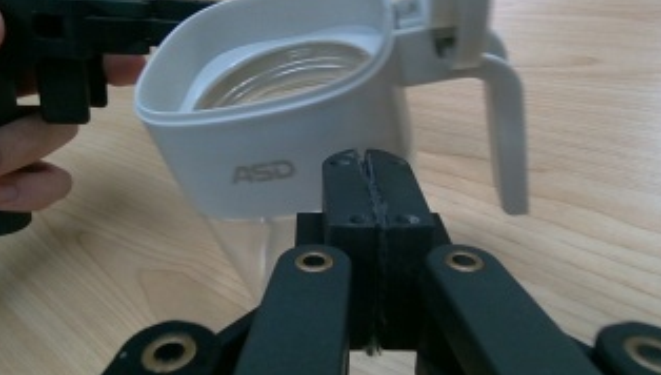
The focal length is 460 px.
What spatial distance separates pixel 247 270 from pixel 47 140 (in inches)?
3.93

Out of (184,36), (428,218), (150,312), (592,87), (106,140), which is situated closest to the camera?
(428,218)

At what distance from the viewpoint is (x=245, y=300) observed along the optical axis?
0.648 feet

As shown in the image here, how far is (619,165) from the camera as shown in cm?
20.0

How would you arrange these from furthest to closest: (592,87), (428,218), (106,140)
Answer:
(106,140), (592,87), (428,218)

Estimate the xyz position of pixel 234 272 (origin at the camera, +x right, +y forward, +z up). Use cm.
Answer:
(-4.3, 20.9, -3.8)

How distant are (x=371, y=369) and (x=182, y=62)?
127mm

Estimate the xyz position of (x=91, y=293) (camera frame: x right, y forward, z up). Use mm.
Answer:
(-115, 221, -51)

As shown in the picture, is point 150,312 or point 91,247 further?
point 91,247

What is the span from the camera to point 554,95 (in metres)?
0.241

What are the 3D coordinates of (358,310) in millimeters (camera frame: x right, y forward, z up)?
(5, 82, -22)

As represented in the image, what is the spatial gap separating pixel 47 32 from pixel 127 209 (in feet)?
0.413

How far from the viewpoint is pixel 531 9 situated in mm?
308

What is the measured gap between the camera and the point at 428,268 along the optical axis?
72 millimetres

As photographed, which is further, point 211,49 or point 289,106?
point 211,49

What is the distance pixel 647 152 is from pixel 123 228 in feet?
0.851

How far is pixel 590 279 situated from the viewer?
0.550ft

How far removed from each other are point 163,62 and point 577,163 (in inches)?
7.04

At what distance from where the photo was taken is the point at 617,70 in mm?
243

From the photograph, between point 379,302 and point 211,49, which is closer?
point 379,302

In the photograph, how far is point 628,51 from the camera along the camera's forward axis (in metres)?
0.252

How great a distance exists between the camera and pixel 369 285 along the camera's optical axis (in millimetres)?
82

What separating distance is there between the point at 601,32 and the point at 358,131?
238 millimetres
